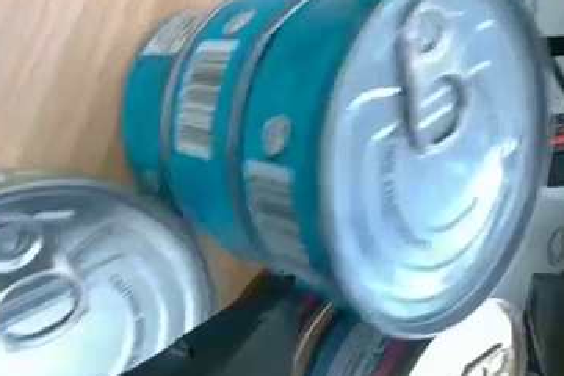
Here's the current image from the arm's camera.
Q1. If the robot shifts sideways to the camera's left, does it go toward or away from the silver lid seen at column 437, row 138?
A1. away from

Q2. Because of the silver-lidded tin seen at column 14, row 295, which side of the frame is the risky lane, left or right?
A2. left

